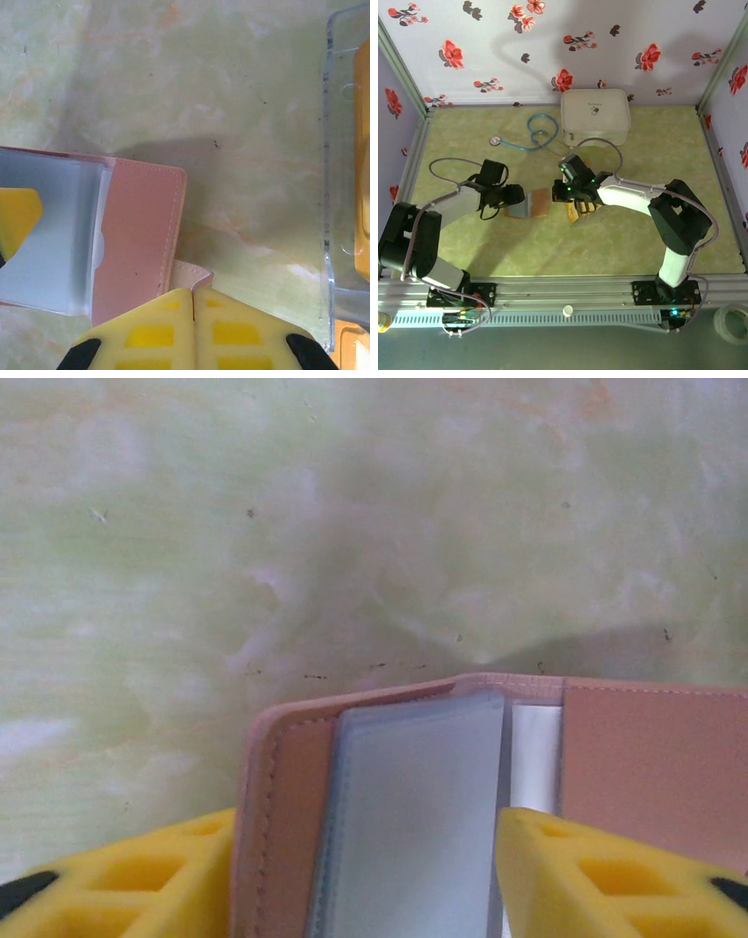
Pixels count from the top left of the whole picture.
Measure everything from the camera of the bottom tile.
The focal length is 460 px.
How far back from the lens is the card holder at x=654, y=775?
11.8 cm

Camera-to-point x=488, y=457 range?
12.4 cm

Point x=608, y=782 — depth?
11.8 cm

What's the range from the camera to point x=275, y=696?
10.8 cm

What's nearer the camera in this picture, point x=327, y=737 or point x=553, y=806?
Point x=327, y=737

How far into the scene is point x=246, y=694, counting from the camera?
10.6 cm

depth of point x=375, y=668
11.7 cm

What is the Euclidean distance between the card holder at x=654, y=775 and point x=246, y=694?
10.6 cm

